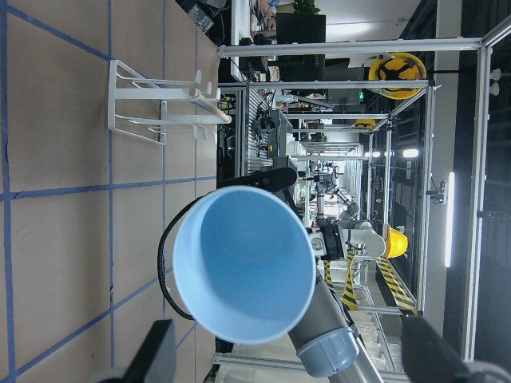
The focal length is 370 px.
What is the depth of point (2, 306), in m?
0.469
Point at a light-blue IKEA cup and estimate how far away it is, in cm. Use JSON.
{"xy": [245, 266], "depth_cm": 26.7}
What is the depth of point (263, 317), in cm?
21.1
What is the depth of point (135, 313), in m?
0.815
